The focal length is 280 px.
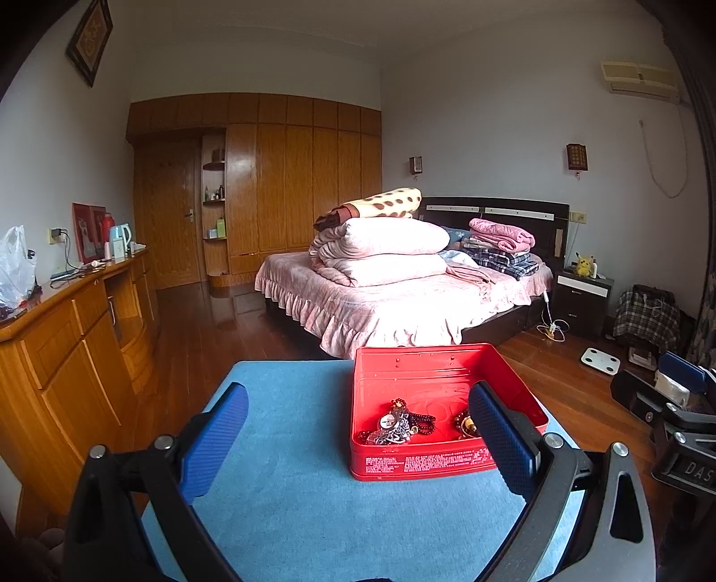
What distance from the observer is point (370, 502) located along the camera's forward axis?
0.799ft

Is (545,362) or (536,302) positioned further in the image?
(536,302)

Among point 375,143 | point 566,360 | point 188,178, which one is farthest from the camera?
point 375,143

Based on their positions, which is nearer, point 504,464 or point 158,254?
point 504,464

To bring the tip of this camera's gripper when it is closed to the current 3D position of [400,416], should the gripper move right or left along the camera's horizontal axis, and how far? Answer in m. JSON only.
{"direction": "right", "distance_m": 0.058}

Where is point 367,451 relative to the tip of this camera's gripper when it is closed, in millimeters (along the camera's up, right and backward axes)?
(-116, 10, -124)

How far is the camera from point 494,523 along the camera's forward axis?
194 mm

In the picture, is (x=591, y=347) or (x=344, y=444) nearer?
(x=344, y=444)

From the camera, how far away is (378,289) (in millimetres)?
1198

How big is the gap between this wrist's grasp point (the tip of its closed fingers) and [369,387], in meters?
0.341

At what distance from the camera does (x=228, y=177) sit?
2.733 m

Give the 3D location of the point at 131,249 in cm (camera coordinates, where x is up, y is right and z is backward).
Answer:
(41.4, -169.6, -150.5)

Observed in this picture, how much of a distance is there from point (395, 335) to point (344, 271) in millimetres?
396

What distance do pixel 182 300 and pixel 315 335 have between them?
2249 mm

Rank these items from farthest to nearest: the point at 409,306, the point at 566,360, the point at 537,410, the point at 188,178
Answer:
the point at 188,178 > the point at 566,360 > the point at 409,306 > the point at 537,410

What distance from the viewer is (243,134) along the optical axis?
8.649 feet

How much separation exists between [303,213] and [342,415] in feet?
10.898

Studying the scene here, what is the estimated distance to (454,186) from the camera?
2786mm

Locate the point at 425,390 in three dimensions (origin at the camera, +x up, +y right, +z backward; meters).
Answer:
(-0.145, 0.114, -0.441)

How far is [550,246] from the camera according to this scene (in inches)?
77.08

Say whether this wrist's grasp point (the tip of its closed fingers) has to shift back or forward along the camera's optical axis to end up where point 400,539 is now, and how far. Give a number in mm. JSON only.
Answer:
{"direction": "forward", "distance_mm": 65}

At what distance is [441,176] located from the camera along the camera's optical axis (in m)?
2.912

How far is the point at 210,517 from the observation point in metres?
0.199

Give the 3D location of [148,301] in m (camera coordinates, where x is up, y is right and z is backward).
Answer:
(0.024, -1.665, -1.718)

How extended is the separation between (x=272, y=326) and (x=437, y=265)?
1.329m

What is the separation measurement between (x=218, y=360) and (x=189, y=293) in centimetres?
192.6

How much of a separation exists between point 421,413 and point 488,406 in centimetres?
33.1
